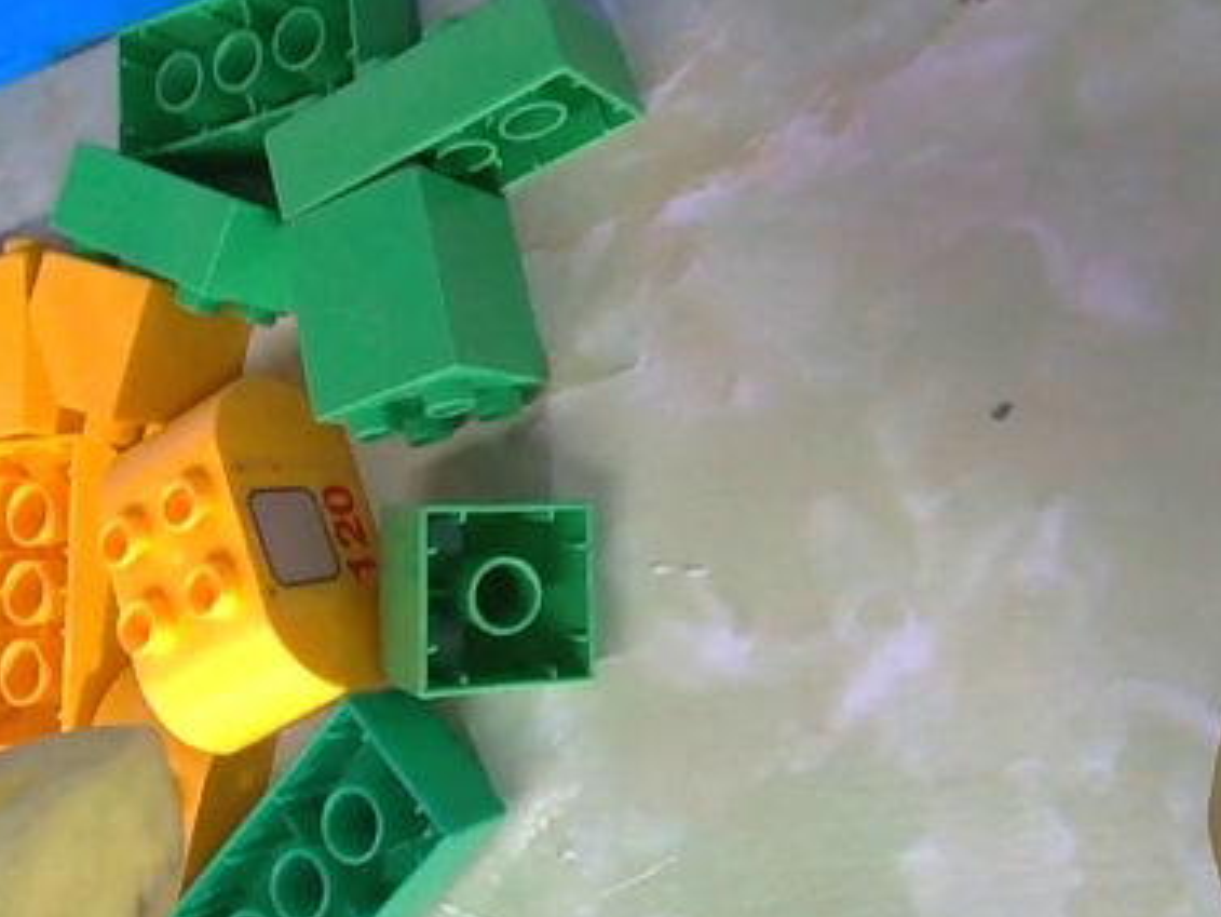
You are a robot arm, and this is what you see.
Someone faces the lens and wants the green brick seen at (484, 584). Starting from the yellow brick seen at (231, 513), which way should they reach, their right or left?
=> left
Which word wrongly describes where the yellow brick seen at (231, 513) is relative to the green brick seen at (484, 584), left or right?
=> right
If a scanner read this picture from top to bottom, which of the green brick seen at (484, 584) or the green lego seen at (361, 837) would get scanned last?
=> the green lego
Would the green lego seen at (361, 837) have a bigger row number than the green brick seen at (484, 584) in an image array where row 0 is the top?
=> yes
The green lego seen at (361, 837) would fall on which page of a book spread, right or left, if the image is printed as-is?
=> left
